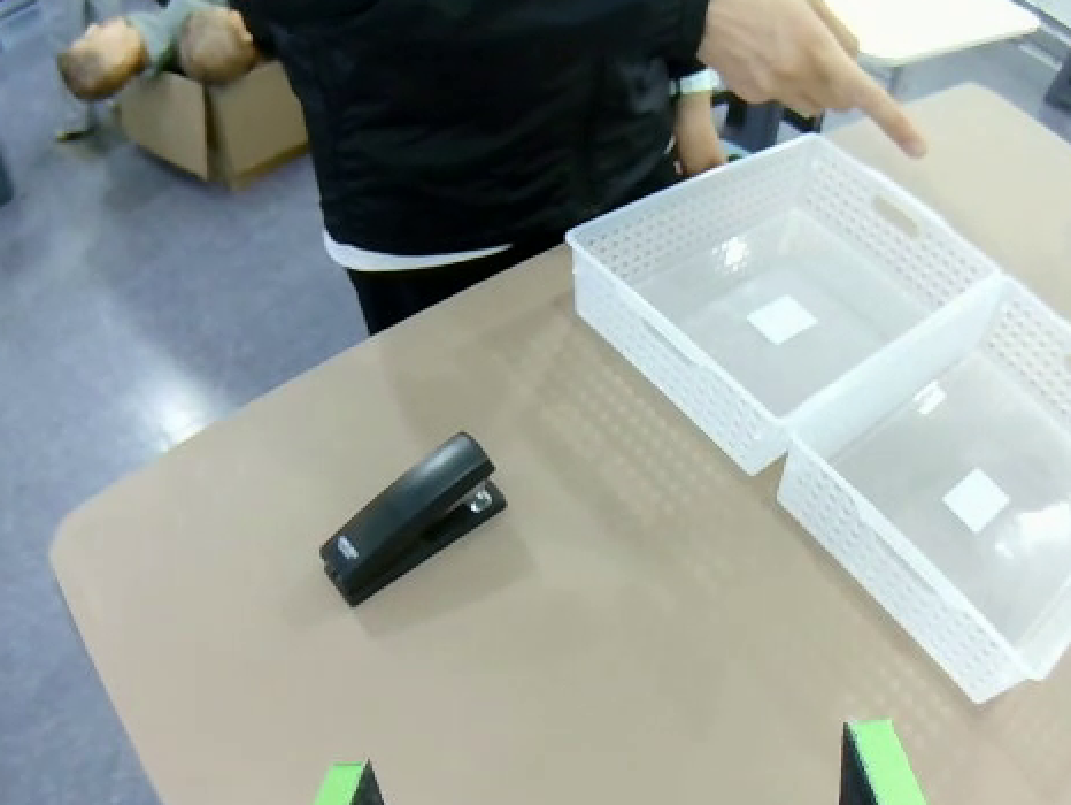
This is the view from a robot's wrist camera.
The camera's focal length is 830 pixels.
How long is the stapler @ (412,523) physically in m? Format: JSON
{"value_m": 0.116}
